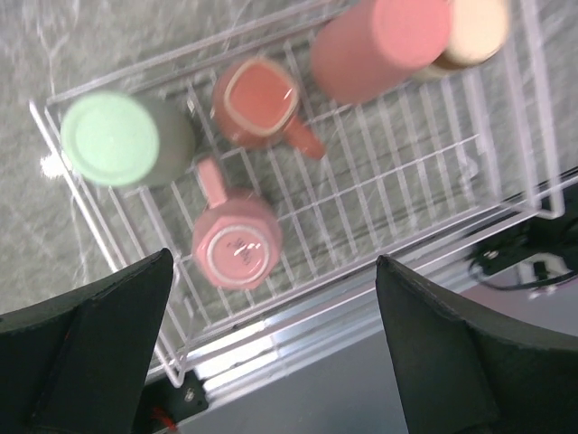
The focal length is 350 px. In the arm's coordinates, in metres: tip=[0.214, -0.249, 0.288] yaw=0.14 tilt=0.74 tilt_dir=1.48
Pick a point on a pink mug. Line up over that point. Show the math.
Pink mug: pixel (237, 237)
Where the gripper would land: (247, 215)
Gap right in the picture ≈ -0.008 m
Gap up in the picture ≈ -0.016 m
Picture right, in the arm's axes = (cos(yaw), sin(yaw)) = (cos(0.14), sin(0.14)) = (0.990, 0.140)
Picture up, in the arm's axes = (-sin(yaw), cos(yaw)) = (-0.140, 0.990)
Move = gap right × picture right + gap up × picture up = -0.008 × (0.990, 0.140) + (-0.016) × (-0.140, 0.990) = (-0.006, -0.017) m
Target = tip + move = (0.214, -0.249) + (-0.006, -0.017) = (0.208, -0.266) m
Length of the move = √((-0.006)² + (-0.017)²) = 0.018 m
Lined up before moving (within 0.02 m)? 0.018 < 0.02, so yes
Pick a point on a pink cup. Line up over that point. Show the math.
Pink cup: pixel (382, 41)
Where the gripper would land: (247, 215)
Gap right in the picture ≈ 0.091 m
Gap up in the picture ≈ 0.123 m
Picture right, in the arm's axes = (cos(yaw), sin(yaw)) = (cos(0.14), sin(0.14)) = (0.990, 0.140)
Picture up, in the arm's axes = (-sin(yaw), cos(yaw)) = (-0.140, 0.990)
Move = gap right × picture right + gap up × picture up = 0.091 × (0.990, 0.140) + 0.123 × (-0.140, 0.990) = (0.073, 0.135) m
Target = tip + move = (0.214, -0.249) + (0.073, 0.135) = (0.287, -0.114) m
Length of the move = √(0.073² + 0.135²) = 0.153 m
Lined up before moving (within 0.02 m)? 0.153 ≥ 0.02, so no
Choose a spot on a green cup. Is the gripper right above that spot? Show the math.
Green cup: pixel (123, 140)
Where the gripper would land: (247, 215)
Gap right in the picture ≈ -0.081 m
Gap up in the picture ≈ 0.054 m
Picture right, in the arm's axes = (cos(yaw), sin(yaw)) = (cos(0.14), sin(0.14)) = (0.990, 0.140)
Picture up, in the arm's axes = (-sin(yaw), cos(yaw)) = (-0.140, 0.990)
Move = gap right × picture right + gap up × picture up = -0.081 × (0.990, 0.140) + 0.054 × (-0.140, 0.990) = (-0.088, 0.042) m
Target = tip + move = (0.214, -0.249) + (-0.088, 0.042) = (0.126, -0.207) m
Length of the move = √((-0.088)² + 0.042²) = 0.098 m
Lined up (within 0.02 m)? 0.098 ≥ 0.02, so no
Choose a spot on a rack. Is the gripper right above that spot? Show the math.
Rack: pixel (416, 165)
Where the gripper would land: (247, 215)
Gap right in the picture ≈ 0.228 m
Gap up in the picture ≈ 0.037 m
Picture right, in the arm's axes = (cos(yaw), sin(yaw)) = (cos(0.14), sin(0.14)) = (0.990, 0.140)
Picture up, in the arm's axes = (-sin(yaw), cos(yaw)) = (-0.140, 0.990)
Move = gap right × picture right + gap up × picture up = 0.228 × (0.990, 0.140) + 0.037 × (-0.140, 0.990) = (0.221, 0.069) m
Target = tip + move = (0.214, -0.249) + (0.221, 0.069) = (0.435, -0.180) m
Length of the move = √(0.221² + 0.069²) = 0.232 m
Lined up (within 0.02 m)? 0.232 ≥ 0.02, so no
